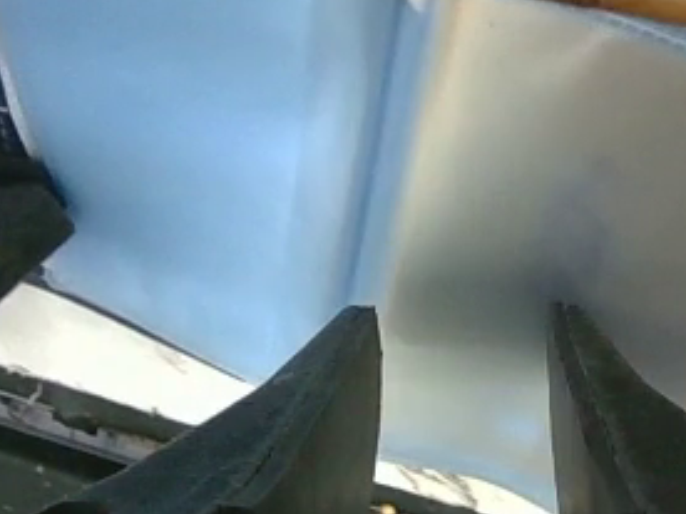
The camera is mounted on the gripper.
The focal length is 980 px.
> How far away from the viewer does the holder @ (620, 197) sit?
136mm
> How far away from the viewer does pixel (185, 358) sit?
207mm
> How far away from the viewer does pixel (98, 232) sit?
189mm
